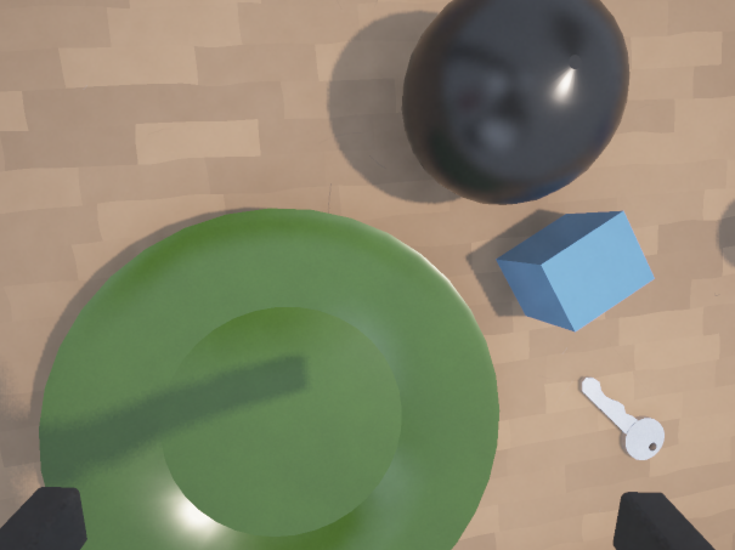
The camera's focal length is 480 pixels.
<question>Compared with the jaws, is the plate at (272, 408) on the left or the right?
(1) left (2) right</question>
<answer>(1) left</answer>
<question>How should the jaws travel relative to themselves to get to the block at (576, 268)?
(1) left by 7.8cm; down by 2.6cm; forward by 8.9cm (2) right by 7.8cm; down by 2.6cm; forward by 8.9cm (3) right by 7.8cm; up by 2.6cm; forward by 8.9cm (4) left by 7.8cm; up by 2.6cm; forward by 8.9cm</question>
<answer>(3) right by 7.8cm; up by 2.6cm; forward by 8.9cm</answer>
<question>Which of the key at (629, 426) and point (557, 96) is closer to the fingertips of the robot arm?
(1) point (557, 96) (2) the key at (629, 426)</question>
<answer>(1) point (557, 96)</answer>
